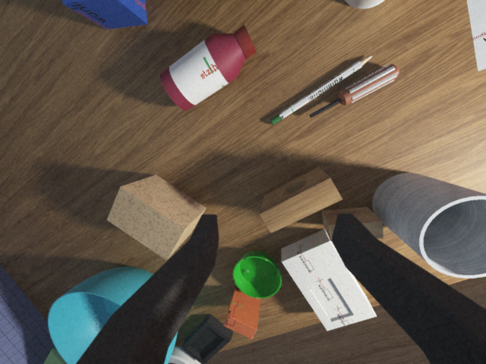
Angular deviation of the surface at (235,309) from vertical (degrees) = 0
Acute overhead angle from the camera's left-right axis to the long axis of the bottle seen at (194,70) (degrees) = 28
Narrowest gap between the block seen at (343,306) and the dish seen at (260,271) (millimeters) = 14
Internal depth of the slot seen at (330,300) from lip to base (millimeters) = 3
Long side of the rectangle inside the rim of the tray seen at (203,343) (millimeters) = 81
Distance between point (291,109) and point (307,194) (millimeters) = 114
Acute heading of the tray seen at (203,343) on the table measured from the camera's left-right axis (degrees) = 54
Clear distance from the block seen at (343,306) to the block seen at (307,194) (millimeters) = 59
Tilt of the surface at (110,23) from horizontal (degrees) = 90
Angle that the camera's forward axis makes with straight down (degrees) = 18
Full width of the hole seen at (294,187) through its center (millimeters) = 34
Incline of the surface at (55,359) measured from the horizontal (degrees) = 0
